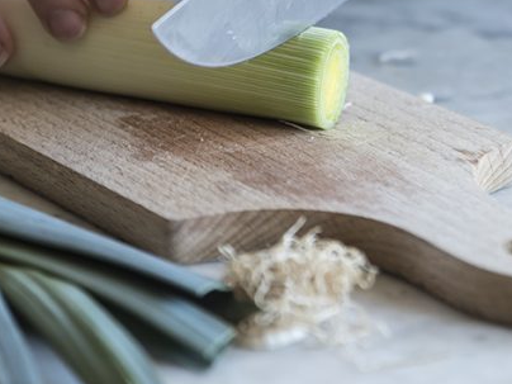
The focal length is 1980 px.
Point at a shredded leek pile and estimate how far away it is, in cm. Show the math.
Pixel: (302, 290)
Endpoints: (223, 279), (370, 285)
Span in the image = √((370 - 223)² + (285 - 279)²) = 147 px
True span ≈ 5.7 cm
Distance = focal length × true span / span in the image = 1980 × 5.7 / 147 = 76.8 cm
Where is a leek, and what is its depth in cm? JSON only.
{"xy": [133, 60], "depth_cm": 95.7}
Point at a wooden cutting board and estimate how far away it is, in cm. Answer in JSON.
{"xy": [261, 181], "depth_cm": 85.8}
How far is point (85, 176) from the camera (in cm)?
86.6
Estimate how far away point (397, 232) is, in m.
0.81
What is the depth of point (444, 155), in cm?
88.5
